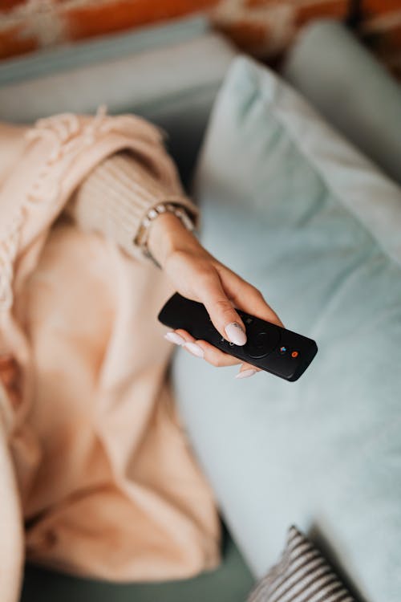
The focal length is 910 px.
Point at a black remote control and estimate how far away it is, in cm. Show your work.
Position in the image: (258, 335)
Edges: (162, 307), (309, 362)
Size in the image = sqrt((309 - 162)^2 + (362 - 307)^2) = 157 px
Physical size ≈ 14.0 cm
Depth = focal length * physical size / size in the image = 910 * 14.0 / 157 = 81.1 cm
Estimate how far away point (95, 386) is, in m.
1.167
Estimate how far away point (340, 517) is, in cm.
87.5
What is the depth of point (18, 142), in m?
1.073
